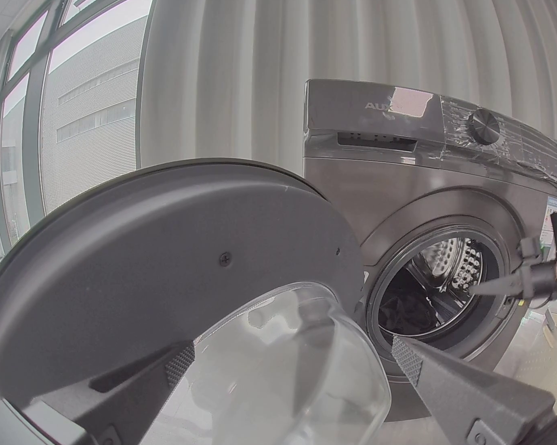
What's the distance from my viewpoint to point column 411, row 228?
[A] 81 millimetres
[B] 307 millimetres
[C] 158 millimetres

B

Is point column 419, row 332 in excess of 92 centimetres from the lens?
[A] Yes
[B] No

B

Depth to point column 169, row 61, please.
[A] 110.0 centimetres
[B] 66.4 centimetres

B

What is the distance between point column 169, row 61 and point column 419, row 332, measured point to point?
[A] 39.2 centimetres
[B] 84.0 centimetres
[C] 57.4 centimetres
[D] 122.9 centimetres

D

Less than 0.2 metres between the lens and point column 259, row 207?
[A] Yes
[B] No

A

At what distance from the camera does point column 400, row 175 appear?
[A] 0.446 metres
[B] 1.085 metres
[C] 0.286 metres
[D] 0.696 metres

C

